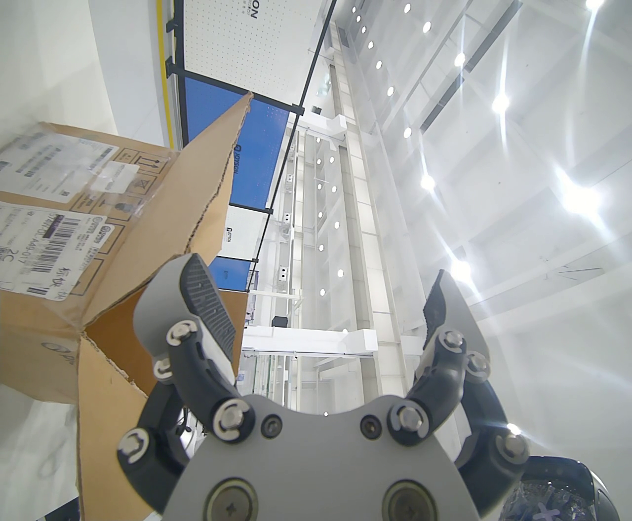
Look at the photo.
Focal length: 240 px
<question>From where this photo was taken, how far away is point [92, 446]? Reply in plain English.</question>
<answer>Relative to the camera, point [92, 446] sits at a depth of 13.4 cm.</answer>
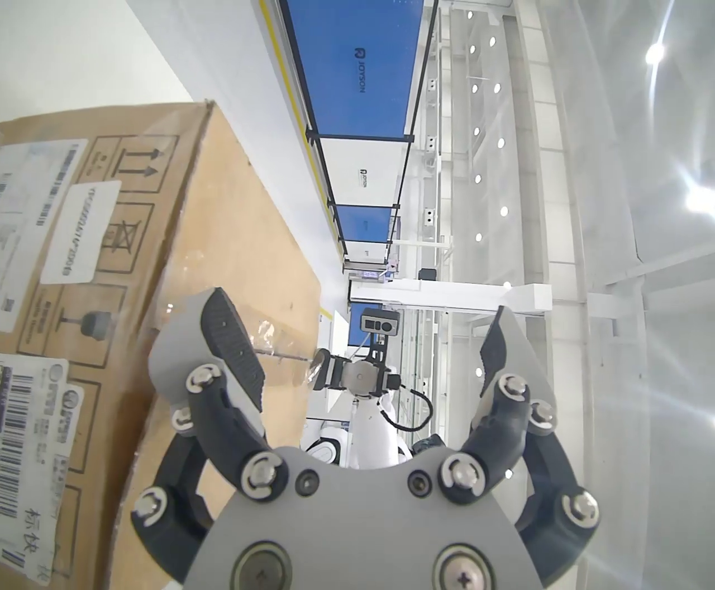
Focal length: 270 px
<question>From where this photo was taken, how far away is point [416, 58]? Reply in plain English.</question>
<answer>Relative to the camera, point [416, 58] sits at a depth of 201.9 cm.</answer>
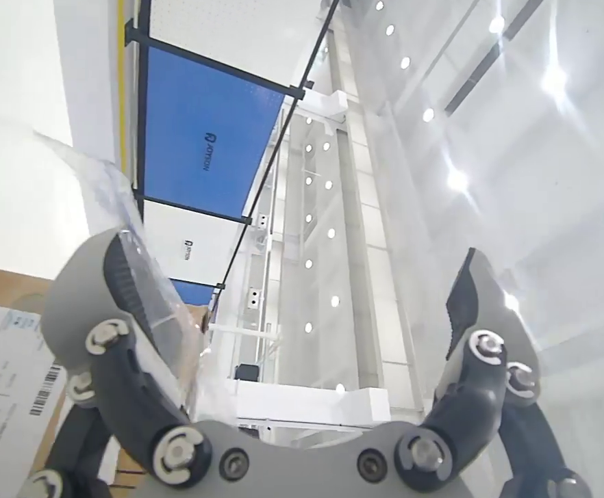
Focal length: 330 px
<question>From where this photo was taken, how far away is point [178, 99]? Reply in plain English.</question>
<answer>Relative to the camera, point [178, 99] sits at a depth of 228.9 cm.</answer>
